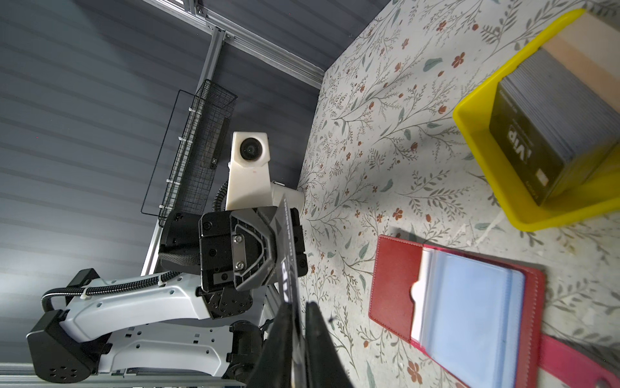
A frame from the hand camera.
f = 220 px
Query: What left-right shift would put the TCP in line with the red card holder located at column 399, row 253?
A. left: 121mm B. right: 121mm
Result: B
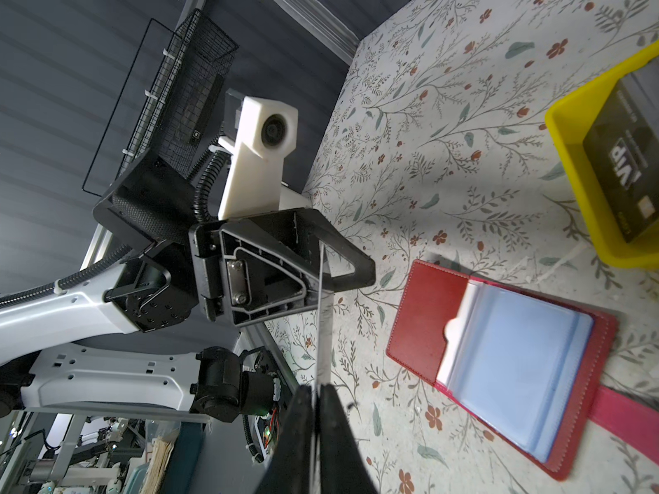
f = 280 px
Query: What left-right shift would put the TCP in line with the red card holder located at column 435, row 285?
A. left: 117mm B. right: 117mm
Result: B
